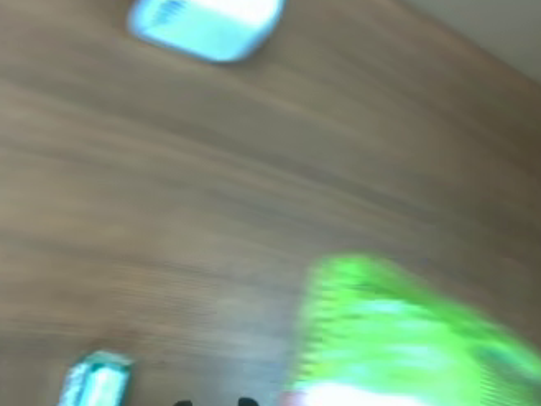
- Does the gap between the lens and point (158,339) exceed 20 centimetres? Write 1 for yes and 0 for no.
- 1
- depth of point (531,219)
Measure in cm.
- About 65.7 centimetres.
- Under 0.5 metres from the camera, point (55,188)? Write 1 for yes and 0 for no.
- 1
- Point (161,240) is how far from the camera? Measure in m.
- About 0.363 metres.
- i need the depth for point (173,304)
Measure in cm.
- About 35.8 centimetres.
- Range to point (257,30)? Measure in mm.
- About 387 millimetres.
